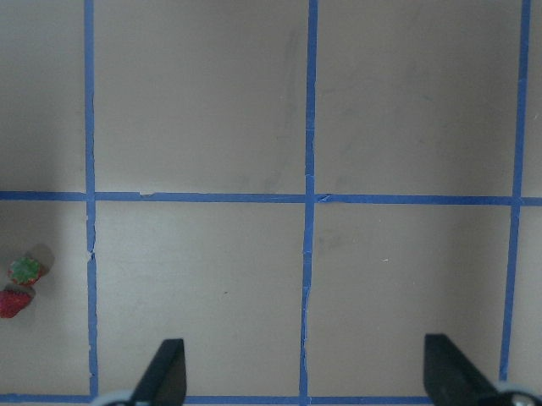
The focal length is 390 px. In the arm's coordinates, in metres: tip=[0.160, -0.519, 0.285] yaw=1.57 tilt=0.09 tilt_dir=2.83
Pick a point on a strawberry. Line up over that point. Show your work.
Strawberry: at (13, 300)
Going straight down, the gripper lands at: (278, 251)
Offset right in the image ≈ -0.288 m
Offset up in the image ≈ -0.045 m
Image right, in the arm's axes = (cos(yaw), sin(yaw)) = (cos(1.57), sin(1.57)) = (0.001, 1.000)
Image up, in the arm's axes = (-sin(yaw), cos(yaw)) = (-1.000, 0.001)
Move = offset right × image right + offset up × image up = -0.288 × (0.001, 1.000) + (-0.045) × (-1.000, 0.001) = (0.045, -0.288) m
Goal = tip + move = (0.160, -0.519) + (0.045, -0.288) = (0.205, -0.807) m
Length of the move = √(0.045² + (-0.288)²) = 0.291 m
Lined up already (within 0.02 m)? 0.291 ≥ 0.02, so no
